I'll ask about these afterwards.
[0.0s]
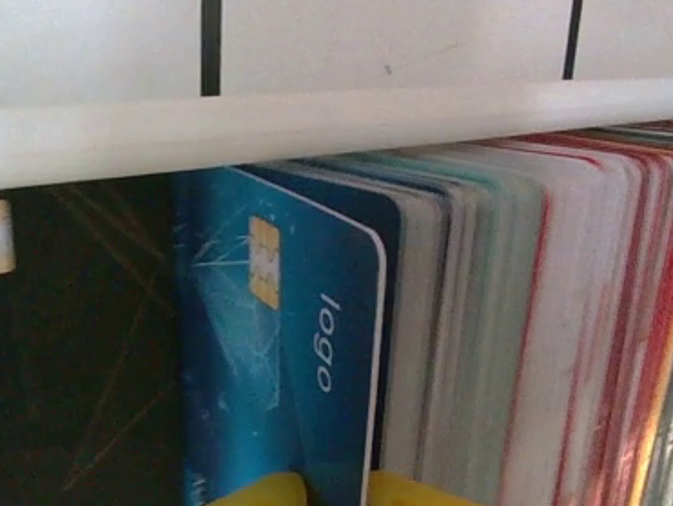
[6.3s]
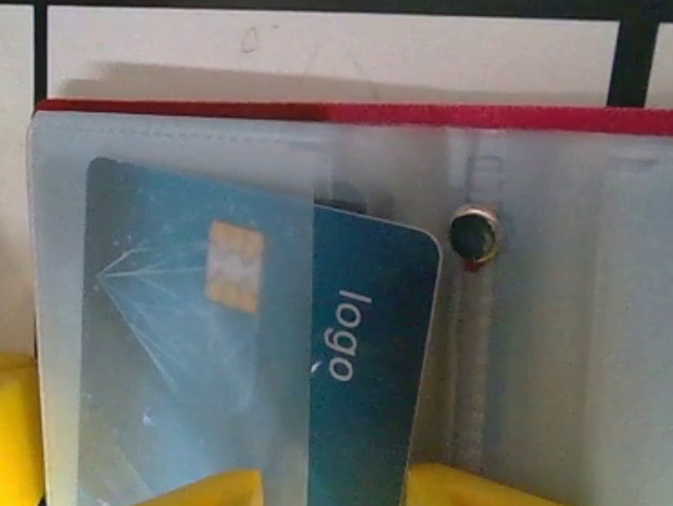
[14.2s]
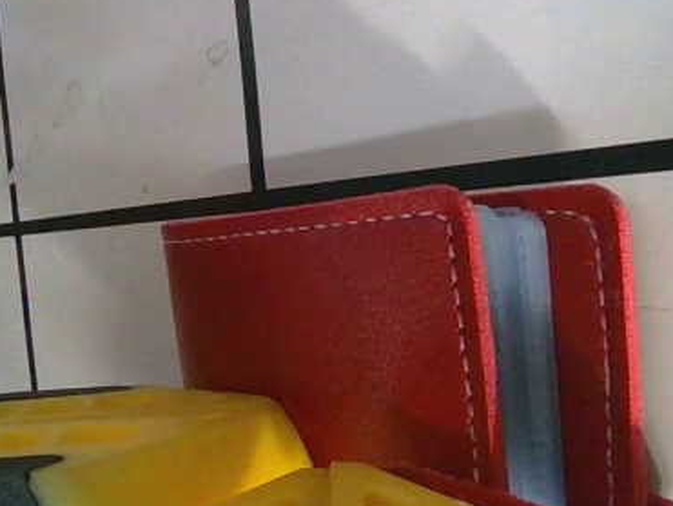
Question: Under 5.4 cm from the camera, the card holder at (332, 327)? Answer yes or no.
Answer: No.

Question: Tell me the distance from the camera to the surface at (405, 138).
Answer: The camera is separated from the surface at (405, 138) by 11.5 cm.

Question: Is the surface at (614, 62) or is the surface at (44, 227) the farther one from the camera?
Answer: Of the surface at (614, 62) and the surface at (44, 227), the one with the larger depth is the surface at (44, 227).

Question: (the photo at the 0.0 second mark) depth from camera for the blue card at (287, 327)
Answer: The camera sees the blue card at (287, 327) at a depth of 8.6 cm.

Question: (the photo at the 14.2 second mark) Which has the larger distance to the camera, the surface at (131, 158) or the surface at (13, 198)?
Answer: Of the surface at (131, 158) and the surface at (13, 198), the one with the larger depth is the surface at (13, 198).

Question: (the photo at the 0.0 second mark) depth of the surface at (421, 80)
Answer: The range from the camera to the surface at (421, 80) is 15.4 cm.

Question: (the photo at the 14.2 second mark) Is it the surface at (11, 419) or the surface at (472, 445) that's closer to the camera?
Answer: Comparing how far the surface at (11, 419) and the surface at (472, 445) are from the camera, the nearer is the surface at (472, 445).

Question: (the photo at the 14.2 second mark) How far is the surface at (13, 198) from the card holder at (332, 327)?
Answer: The surface at (13, 198) and the card holder at (332, 327) are 13.7 cm apart.

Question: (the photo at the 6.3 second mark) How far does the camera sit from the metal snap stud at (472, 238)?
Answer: The range from the camera to the metal snap stud at (472, 238) is 7.9 cm.

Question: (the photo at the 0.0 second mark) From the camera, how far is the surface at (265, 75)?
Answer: The camera is separated from the surface at (265, 75) by 13.2 cm.

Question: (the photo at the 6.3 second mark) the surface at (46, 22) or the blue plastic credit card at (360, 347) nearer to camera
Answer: Comparing the surface at (46, 22) with the blue plastic credit card at (360, 347), the nearer to the camera is the blue plastic credit card at (360, 347).

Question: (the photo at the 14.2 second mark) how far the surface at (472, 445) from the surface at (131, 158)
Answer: The surface at (131, 158) lies at a distance from the surface at (472, 445) of about 10.7 cm.

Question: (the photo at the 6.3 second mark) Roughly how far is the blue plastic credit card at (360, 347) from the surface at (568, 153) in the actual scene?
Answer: The distance of the blue plastic credit card at (360, 347) from the surface at (568, 153) is about 3.1 cm.

